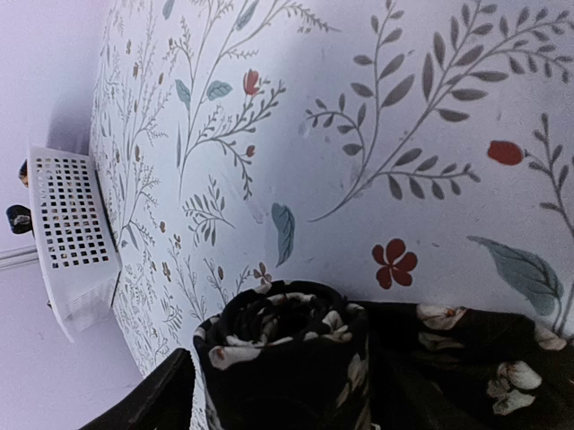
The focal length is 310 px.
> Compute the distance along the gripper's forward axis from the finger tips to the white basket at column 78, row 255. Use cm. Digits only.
19.5
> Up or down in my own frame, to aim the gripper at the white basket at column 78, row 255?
down
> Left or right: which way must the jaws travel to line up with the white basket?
left
